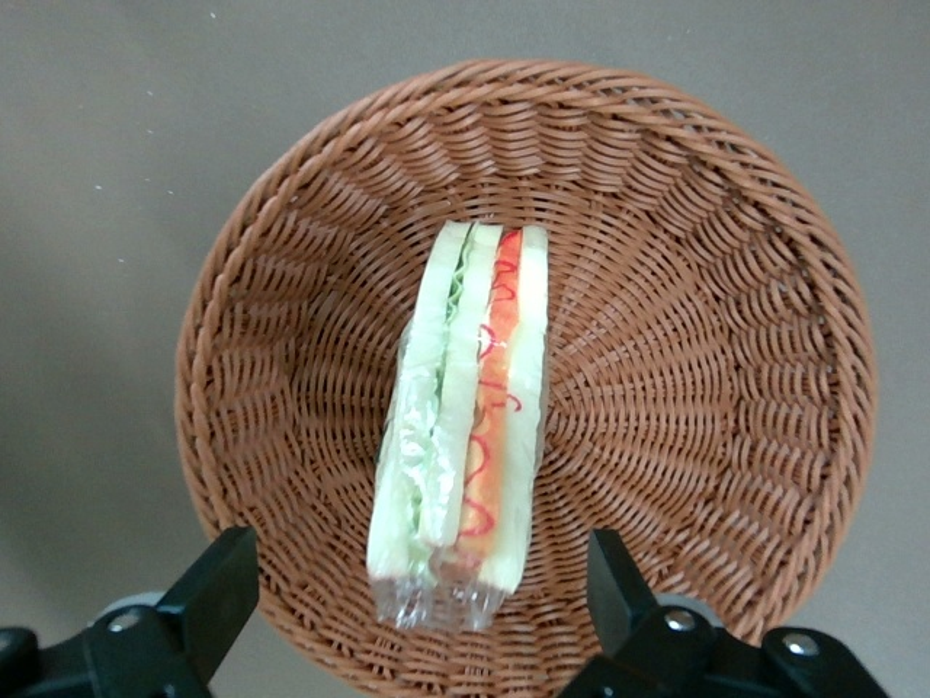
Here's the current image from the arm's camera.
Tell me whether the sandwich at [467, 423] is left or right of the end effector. Right, that's it.
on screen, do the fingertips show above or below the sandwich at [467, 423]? In the photo, the fingertips are below the sandwich at [467, 423].
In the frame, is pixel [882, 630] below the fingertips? Yes.
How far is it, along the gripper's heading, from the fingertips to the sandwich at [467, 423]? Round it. I'd say 3 cm.
